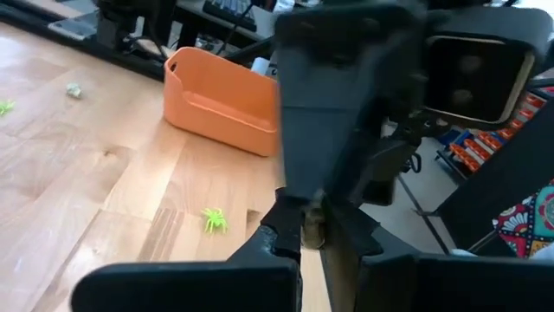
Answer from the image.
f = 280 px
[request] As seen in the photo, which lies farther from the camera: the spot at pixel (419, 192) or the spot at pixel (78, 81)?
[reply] The spot at pixel (419, 192)
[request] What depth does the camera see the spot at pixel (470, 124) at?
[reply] Roughly 0.140 m
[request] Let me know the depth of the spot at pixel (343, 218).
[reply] Roughly 0.079 m
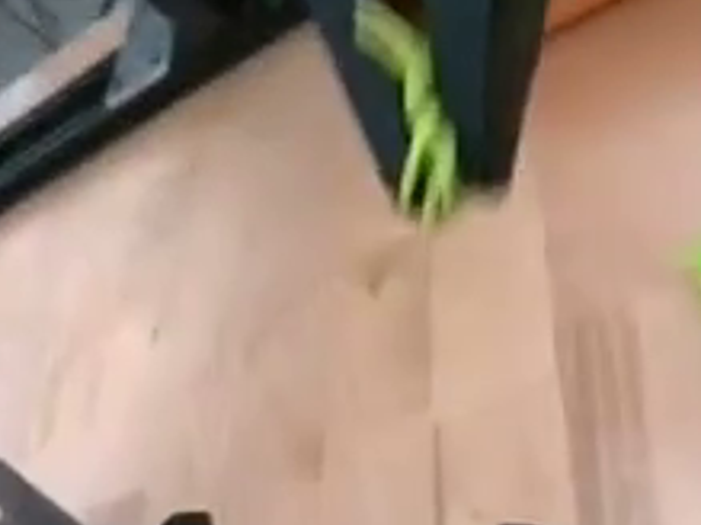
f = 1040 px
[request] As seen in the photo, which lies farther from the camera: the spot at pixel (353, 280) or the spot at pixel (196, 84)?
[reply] The spot at pixel (196, 84)
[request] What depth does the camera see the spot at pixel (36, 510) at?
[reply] Roughly 0.355 m
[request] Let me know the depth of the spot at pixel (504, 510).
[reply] Roughly 0.324 m
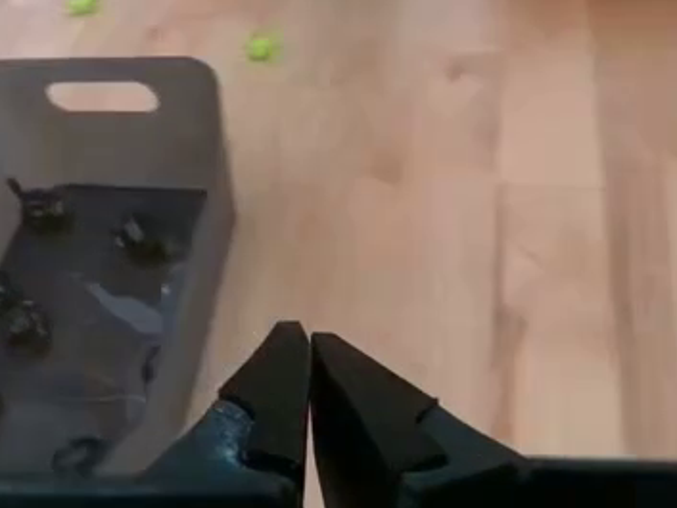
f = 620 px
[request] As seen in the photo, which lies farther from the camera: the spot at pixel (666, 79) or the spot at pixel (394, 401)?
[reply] The spot at pixel (666, 79)
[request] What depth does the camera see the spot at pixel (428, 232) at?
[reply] Roughly 0.306 m
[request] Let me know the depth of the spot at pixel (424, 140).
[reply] Roughly 0.341 m
